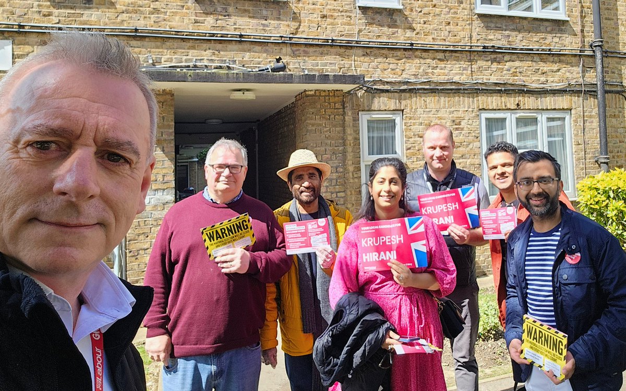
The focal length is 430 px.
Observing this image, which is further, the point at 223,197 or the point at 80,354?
the point at 223,197

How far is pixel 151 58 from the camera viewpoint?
747 cm

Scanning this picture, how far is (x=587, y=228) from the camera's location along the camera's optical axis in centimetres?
270

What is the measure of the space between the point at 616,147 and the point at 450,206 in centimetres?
873

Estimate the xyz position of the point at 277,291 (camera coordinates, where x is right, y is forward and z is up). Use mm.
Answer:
(-303, 3609, -819)

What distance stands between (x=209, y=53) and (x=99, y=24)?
1874 mm

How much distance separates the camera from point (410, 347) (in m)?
2.54

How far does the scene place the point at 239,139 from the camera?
14.3 meters

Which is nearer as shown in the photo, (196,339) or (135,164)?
(135,164)

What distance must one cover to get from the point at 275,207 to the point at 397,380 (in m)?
7.74

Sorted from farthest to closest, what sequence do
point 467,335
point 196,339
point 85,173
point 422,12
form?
point 422,12, point 467,335, point 196,339, point 85,173

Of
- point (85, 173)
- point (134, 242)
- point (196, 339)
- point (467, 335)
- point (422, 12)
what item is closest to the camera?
point (85, 173)

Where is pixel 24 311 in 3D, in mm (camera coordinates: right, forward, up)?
(-684, 1010, -275)

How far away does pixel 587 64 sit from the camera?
982 centimetres

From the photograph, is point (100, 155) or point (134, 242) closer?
point (100, 155)

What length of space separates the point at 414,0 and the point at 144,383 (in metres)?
8.95

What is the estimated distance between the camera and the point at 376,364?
2.73 m

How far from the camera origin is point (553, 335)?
2.51 metres

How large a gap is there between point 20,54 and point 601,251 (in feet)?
27.3

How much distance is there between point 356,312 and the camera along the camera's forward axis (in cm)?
271

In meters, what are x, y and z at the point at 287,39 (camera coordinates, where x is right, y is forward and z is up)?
(-0.49, 8.16, 2.99)

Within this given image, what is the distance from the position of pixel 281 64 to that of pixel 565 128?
22.1 feet

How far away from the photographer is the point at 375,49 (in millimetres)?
8570
